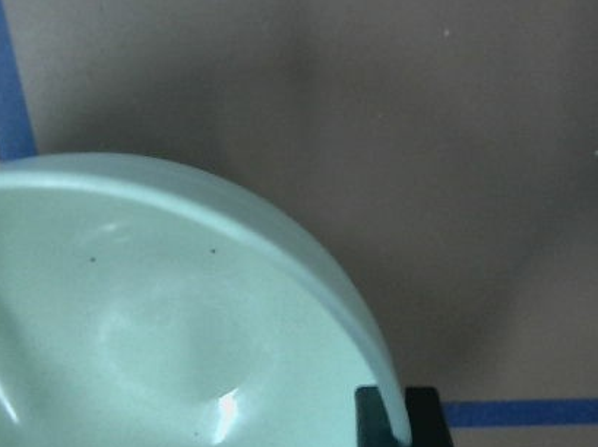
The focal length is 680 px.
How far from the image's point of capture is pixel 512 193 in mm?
171

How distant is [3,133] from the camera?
0.172m

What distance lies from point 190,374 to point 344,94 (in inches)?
3.54

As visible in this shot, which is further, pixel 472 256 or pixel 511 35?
pixel 472 256

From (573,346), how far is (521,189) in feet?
0.176

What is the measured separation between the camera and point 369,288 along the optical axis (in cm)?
18.6

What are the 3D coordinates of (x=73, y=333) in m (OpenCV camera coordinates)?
(-0.060, 0.030, 0.190)

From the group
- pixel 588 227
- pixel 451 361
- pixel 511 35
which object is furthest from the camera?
pixel 451 361

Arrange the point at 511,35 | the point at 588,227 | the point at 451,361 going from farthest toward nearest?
the point at 451,361, the point at 588,227, the point at 511,35

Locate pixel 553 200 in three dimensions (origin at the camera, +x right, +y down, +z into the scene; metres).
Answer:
(0.065, -0.006, 0.171)

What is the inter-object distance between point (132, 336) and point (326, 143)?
7.6cm

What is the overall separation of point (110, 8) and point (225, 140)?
0.040m

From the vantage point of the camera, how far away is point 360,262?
0.182 meters

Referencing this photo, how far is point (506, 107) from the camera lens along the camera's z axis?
0.526ft

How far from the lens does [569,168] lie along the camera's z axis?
0.546 feet

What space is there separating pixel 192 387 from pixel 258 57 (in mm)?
95

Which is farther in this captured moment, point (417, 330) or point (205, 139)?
point (417, 330)

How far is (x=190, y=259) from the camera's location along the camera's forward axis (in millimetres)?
177

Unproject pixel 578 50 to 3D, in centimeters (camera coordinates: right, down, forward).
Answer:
(6.5, -4.0, 15.3)

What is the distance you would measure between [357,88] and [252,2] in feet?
0.103

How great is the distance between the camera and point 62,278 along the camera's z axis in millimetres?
180

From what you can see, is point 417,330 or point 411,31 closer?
point 411,31

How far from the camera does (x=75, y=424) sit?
196 millimetres
